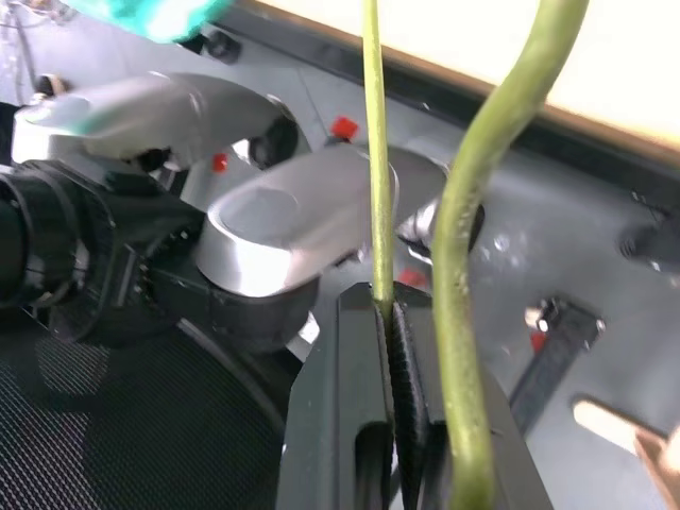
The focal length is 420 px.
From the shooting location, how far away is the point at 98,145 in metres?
0.361

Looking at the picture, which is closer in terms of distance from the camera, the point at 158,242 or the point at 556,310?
the point at 158,242

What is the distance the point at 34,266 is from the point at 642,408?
913 millimetres

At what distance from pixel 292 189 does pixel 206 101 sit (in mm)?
220

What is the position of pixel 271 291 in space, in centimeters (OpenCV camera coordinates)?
(-4.2, 2.5, 28.2)

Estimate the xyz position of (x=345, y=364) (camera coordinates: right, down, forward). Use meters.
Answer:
(0.002, 0.018, 0.068)

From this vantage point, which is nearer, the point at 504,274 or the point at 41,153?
the point at 41,153

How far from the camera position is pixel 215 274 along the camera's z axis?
28.0 cm

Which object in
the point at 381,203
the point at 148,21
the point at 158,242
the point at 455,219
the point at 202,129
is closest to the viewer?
the point at 455,219

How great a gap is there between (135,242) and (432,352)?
255 millimetres

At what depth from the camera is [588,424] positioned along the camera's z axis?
758 millimetres

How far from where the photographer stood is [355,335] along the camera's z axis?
73mm

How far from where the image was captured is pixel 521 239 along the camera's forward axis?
787 millimetres

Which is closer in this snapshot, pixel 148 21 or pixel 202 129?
pixel 148 21

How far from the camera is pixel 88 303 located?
274 mm

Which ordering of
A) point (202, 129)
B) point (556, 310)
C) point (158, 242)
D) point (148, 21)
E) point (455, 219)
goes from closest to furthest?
1. point (455, 219)
2. point (148, 21)
3. point (158, 242)
4. point (202, 129)
5. point (556, 310)

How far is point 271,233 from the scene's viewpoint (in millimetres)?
281

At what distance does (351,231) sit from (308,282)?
0.056 metres

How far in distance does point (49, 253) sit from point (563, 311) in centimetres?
73.6

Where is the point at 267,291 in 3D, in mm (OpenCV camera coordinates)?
(-45, 25, 281)

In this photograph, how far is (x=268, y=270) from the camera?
0.276 meters

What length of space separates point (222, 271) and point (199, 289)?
2.1 centimetres

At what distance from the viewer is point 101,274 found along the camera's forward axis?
269 mm
